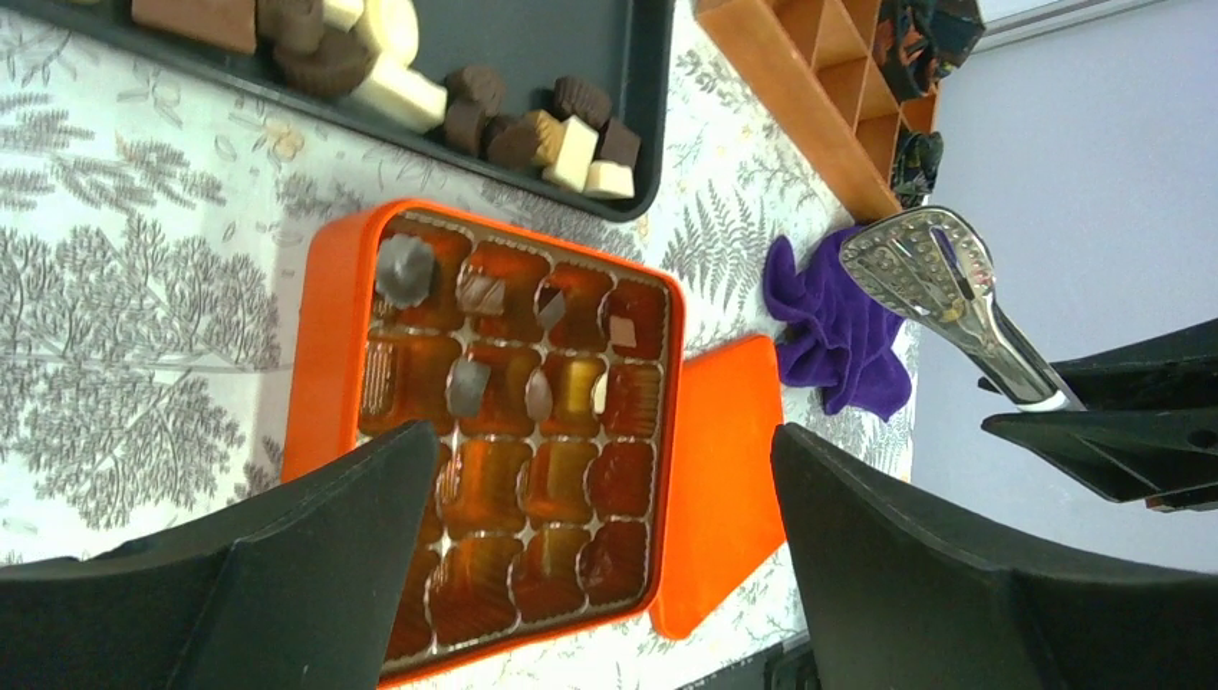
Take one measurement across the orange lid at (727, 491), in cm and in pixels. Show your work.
True span ≈ 20.7 cm
Edge pixels: (713, 610), (747, 338)
Span in the image = √((747 - 713)² + (610 - 338)²) = 274 px
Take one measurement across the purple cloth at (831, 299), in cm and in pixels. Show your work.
True span ≈ 15.8 cm
Edge pixels: (823, 239), (846, 404)
Span in the image = √((846 - 823)² + (404 - 239)²) = 167 px
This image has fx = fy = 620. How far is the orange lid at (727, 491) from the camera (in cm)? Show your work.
Depth = focal length · true span / span in the image = 620 · 20.7 / 274 = 46.8 cm
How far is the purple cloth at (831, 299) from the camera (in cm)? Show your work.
Depth = focal length · true span / span in the image = 620 · 15.8 / 167 = 58.7 cm
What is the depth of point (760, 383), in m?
0.498
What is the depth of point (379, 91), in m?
0.259
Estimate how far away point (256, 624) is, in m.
0.074
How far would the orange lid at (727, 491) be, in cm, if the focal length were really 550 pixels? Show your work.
Depth = focal length · true span / span in the image = 550 · 20.7 / 274 = 41.6 cm
